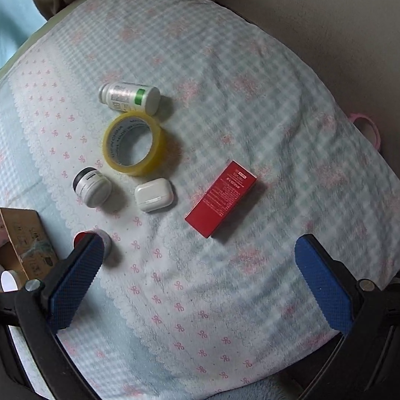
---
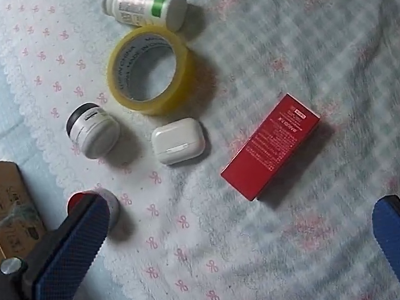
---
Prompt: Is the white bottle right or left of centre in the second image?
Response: Left

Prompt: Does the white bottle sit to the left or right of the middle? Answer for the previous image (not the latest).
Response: Left

